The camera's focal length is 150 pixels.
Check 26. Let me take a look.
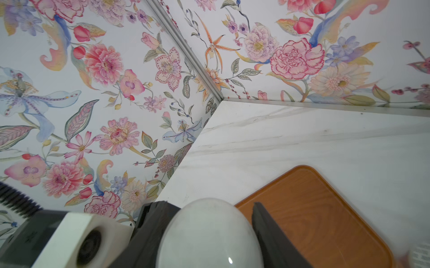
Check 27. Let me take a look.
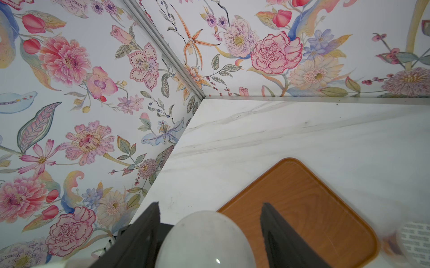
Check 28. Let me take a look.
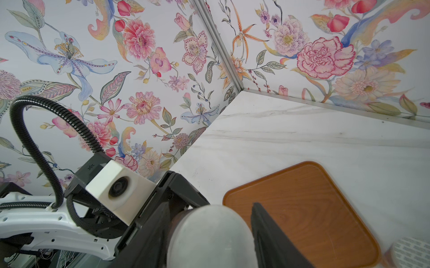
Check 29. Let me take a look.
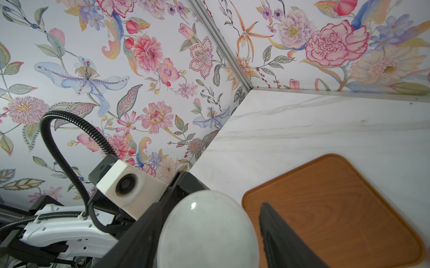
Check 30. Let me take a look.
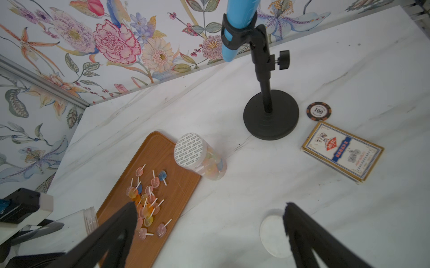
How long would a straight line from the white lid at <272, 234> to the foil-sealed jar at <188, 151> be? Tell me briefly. Roughly 183 mm.
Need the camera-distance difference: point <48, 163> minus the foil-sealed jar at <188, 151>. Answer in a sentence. Point <48, 163> is farther by 412 mm.
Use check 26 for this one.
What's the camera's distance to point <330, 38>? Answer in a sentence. That's 360 mm.
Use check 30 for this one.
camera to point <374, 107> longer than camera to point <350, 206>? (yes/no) yes
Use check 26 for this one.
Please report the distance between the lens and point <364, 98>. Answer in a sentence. It's about 416 mm away.
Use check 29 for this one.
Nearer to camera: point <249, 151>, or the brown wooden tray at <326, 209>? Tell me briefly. Looks like the brown wooden tray at <326, 209>.
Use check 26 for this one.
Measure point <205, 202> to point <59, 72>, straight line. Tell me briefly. ~667 mm
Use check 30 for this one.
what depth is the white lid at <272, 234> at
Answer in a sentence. The white lid at <272, 234> sits about 240 mm away.
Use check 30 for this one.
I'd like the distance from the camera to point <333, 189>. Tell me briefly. Looks like 238 mm.
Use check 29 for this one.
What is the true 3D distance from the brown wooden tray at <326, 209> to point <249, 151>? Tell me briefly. Looks like 295 mm.
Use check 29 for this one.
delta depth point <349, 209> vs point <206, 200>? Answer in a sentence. Point <349, 209> is 239 mm farther back.
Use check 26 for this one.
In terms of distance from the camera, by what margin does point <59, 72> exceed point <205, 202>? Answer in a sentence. It's 405 mm deeper.
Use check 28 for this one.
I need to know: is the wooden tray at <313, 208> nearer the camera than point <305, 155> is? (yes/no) yes
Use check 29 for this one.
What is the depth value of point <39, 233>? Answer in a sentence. It's 271 mm away.
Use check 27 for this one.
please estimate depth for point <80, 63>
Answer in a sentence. It's roughly 508 mm from the lens.
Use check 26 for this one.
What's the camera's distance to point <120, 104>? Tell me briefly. 610 mm.
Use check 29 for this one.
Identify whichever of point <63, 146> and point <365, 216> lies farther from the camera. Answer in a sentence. Point <63, 146> sits farther back.
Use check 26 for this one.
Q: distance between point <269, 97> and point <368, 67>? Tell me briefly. Close to 313 mm.
